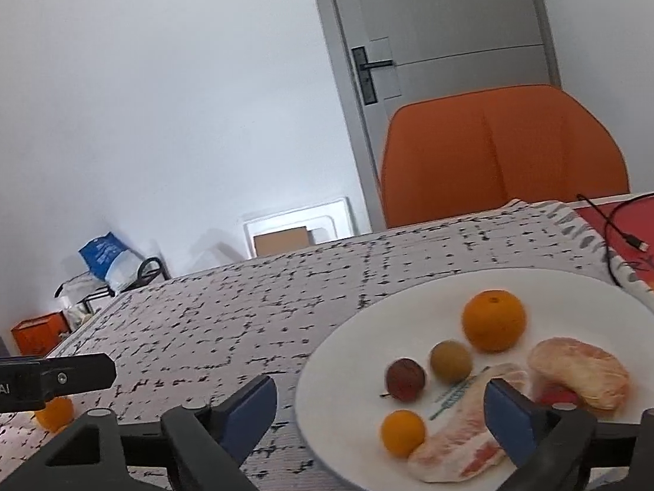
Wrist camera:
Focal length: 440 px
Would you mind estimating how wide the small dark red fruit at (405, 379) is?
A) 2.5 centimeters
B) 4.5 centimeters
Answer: A
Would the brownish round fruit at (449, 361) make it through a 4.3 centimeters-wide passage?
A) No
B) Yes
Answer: B
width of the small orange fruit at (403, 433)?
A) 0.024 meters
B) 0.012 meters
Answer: A
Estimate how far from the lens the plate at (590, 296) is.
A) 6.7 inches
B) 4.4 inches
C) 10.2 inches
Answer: C
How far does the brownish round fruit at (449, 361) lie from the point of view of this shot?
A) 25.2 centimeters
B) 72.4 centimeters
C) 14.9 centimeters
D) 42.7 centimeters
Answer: A
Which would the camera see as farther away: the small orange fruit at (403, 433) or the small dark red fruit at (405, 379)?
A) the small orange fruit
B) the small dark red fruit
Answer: B
